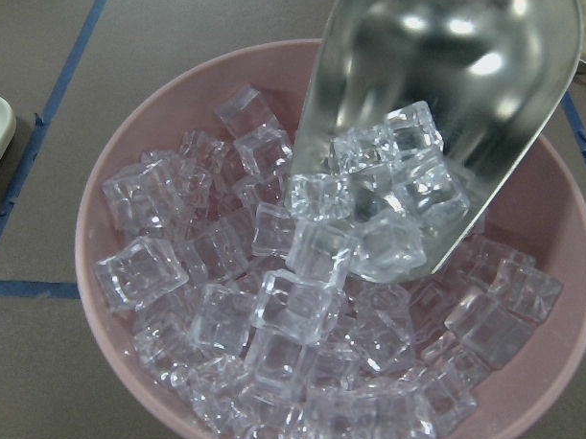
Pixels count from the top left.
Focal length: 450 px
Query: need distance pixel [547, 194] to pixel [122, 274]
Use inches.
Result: 7.3 in
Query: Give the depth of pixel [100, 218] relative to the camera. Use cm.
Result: 18.2 cm
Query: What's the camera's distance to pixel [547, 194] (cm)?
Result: 19.7 cm
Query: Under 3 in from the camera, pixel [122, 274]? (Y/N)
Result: N
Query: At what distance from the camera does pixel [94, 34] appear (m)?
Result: 0.387 m
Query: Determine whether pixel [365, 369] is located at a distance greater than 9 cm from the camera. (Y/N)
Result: Y
